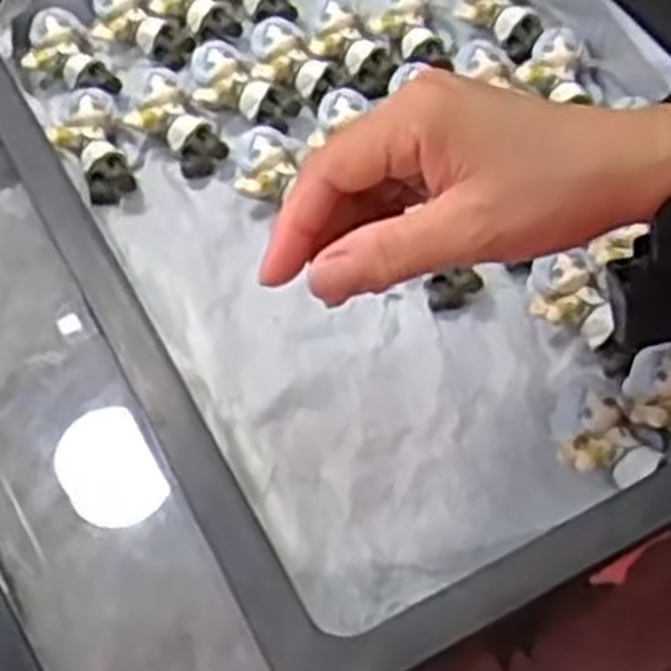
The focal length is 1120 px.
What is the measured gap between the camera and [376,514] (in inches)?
17.55

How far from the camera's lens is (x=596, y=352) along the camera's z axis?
47.2 cm

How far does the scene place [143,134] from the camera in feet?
1.852

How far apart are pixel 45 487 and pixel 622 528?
0.249 metres

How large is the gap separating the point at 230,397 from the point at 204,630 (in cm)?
9.8

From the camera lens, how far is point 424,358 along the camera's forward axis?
0.486 meters

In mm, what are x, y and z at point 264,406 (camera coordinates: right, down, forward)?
(-30, 30, 480)

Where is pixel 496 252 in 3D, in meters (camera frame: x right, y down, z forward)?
(0.052, -0.027, 0.359)

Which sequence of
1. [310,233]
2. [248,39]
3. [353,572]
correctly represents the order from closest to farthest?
[310,233]
[353,572]
[248,39]

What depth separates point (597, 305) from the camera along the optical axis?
0.469 metres

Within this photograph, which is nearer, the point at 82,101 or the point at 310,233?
the point at 310,233

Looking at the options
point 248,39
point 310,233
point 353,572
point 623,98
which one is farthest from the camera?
point 248,39

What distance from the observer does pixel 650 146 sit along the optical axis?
0.360 metres

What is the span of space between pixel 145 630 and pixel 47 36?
1.036 ft

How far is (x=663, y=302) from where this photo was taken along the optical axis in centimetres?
40.7

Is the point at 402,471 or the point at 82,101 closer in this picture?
the point at 402,471

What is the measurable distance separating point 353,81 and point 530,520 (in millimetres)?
255

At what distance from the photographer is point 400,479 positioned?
1.492 feet

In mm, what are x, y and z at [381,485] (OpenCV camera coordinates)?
(19, 61, 453)

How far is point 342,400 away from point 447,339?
0.054 m

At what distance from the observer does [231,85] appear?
0.566 meters

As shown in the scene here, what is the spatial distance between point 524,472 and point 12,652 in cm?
20.8

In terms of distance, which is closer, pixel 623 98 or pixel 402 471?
pixel 402 471
